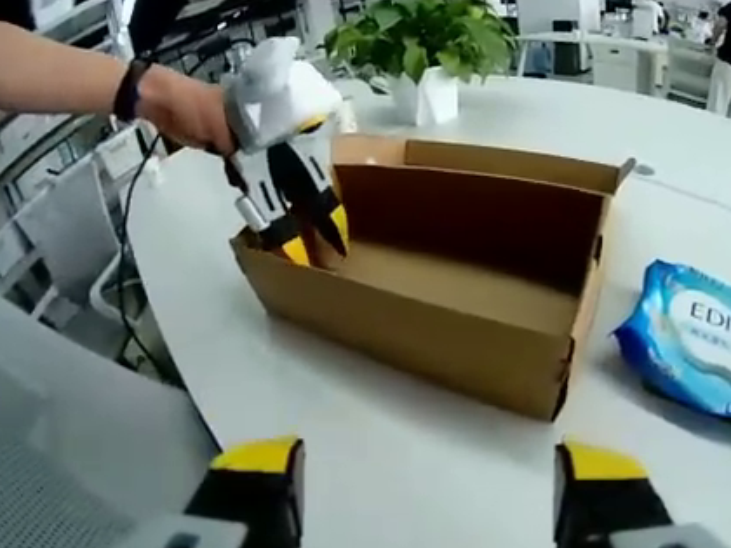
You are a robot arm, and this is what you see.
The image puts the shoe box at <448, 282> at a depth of 32.9 centimeters.
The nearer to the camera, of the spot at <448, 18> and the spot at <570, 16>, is the spot at <448, 18>.
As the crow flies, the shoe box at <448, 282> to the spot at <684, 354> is 21.2 centimeters.
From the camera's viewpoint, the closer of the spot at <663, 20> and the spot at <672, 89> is the spot at <672, 89>.
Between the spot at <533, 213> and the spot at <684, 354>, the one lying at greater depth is the spot at <533, 213>.
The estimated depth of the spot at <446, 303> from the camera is 30.8 centimeters.
